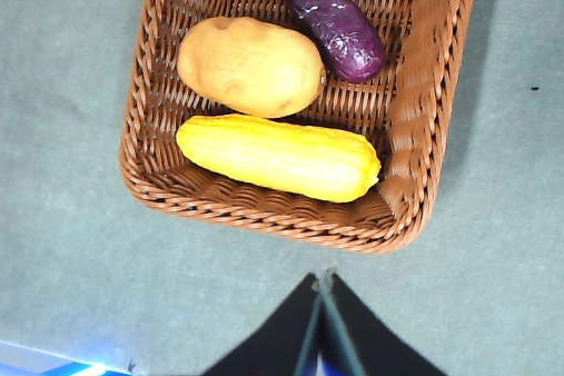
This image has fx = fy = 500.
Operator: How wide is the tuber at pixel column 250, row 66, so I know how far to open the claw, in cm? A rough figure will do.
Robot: approximately 6 cm
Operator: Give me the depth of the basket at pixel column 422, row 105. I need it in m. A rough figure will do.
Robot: approximately 0.30 m
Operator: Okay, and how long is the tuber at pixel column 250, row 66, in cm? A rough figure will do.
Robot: approximately 9 cm
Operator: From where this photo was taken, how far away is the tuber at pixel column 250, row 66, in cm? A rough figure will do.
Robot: approximately 29 cm
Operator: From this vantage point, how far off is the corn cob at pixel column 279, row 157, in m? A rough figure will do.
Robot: approximately 0.31 m
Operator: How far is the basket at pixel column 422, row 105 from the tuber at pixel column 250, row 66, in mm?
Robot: approximately 103 mm
